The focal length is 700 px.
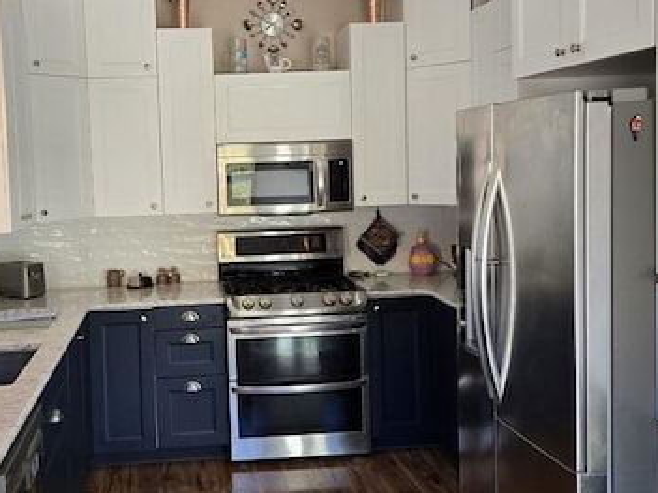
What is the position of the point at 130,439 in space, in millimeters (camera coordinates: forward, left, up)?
(3634, 1047, -1013)

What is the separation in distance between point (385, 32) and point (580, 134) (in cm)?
211

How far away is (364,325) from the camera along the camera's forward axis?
3754 millimetres

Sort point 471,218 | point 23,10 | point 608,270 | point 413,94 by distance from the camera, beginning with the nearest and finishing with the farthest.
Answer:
point 608,270, point 471,218, point 23,10, point 413,94

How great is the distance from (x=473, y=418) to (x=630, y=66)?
52.5 inches

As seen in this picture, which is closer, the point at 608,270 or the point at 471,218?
the point at 608,270

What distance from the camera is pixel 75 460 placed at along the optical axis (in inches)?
116

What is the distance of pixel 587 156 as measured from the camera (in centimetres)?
198

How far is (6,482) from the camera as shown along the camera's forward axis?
5.87 feet

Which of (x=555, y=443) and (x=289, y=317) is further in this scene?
(x=289, y=317)

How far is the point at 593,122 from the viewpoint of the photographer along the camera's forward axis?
197 cm

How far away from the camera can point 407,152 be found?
3974 millimetres

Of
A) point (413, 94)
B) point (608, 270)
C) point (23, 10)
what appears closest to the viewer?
point (608, 270)

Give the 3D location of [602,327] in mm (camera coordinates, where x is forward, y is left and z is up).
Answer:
(2035, -725, -212)

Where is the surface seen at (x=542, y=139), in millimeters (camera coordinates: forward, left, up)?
(2117, -605, 312)

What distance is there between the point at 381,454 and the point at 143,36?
101 inches

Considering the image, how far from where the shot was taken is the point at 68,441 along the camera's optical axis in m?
2.79

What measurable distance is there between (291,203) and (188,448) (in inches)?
56.6

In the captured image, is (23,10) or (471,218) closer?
(471,218)

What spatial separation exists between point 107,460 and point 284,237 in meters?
1.58

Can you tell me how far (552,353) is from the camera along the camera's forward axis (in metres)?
2.14

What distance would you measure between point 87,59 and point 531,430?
275 cm

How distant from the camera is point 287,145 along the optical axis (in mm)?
3870
